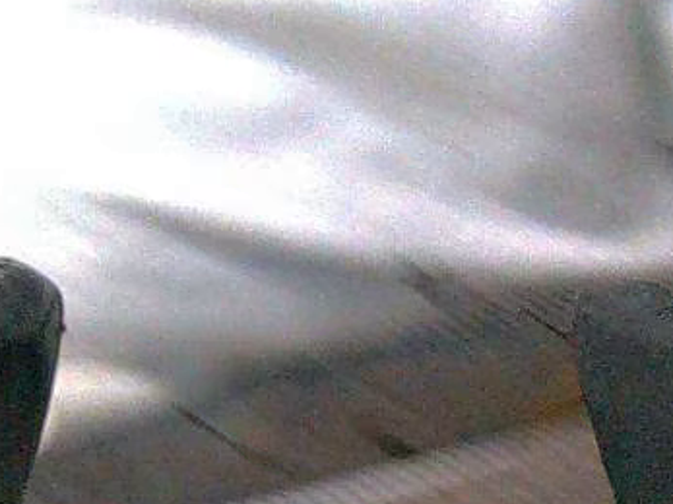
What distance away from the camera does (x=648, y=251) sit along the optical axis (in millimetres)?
249

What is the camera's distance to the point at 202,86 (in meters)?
0.197

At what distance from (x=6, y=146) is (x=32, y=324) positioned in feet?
0.418

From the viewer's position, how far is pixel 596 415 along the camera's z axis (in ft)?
0.334

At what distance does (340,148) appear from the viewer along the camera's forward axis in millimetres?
205

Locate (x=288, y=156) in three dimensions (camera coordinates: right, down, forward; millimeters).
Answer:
(-13, -25, 204)

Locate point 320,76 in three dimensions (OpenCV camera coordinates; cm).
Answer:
(-0.4, -4.3, 19.8)

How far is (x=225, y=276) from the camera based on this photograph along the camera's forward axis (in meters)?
0.216

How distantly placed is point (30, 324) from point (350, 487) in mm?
259

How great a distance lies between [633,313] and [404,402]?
214mm

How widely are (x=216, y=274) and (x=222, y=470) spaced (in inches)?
3.89

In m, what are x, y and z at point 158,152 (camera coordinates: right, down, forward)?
(-0.045, -0.025, 0.199)

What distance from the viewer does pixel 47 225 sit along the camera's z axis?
202 millimetres

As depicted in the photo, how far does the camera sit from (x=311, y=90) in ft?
0.653

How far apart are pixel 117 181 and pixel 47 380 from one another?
0.374 ft

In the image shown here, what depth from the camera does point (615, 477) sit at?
96 mm

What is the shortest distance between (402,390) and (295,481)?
0.056 meters

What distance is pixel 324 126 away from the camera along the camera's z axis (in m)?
0.203
